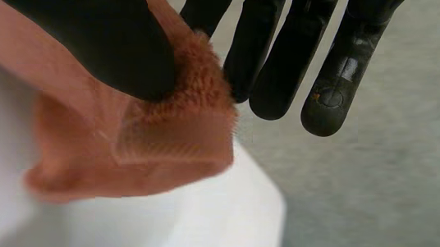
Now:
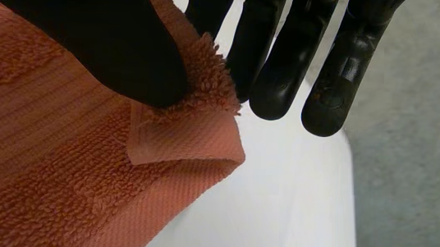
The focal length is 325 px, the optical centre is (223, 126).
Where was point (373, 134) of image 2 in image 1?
[301, 192]
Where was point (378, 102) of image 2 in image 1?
[300, 168]
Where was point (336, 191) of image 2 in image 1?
[263, 231]
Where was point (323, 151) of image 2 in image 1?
[256, 204]
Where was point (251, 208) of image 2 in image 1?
[188, 232]
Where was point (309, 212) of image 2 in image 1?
[234, 241]
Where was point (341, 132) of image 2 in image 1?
[278, 192]
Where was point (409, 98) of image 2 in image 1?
[321, 165]
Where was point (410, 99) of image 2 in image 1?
[322, 165]
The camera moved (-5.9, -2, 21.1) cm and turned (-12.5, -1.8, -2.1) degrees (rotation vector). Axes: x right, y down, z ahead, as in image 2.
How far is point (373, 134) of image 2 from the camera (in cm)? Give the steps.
Match in image 1: (301, 192)
Lens distortion: small
With the camera's turn undone = (301, 192) rotated by (12.5, 1.8, 2.1) degrees = (309, 123)
Disparity in x = 309 − 373 = -64 px
Pixels from centre = 309 − 223 = 86 px
Depth = (focal length × move right − pixels from centre × move ahead) ÷ disparity = (325 × (-5.9) − 86 × 21.1) ÷ (-64) = (-1917.5 − 1814.6) ÷ (-64) = -3732.1 ÷ (-64) = 58.3 cm
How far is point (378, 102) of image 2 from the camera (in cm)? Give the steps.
Match in image 1: (300, 168)
Lens distortion: small
With the camera's turn undone = (300, 168) rotated by (12.5, 1.8, 2.1) degrees = (310, 100)
Disparity in x = 310 − 378 = -68 px
Pixels from centre = 310 − 223 = 87 px
Depth = (focal length × move right − pixels from centre × move ahead) ÷ disparity = (325 × (-5.9) − 87 × 21.1) ÷ (-68) = (-1917.5 − 1835.7) ÷ (-68) = -3753.2 ÷ (-68) = 55.2 cm
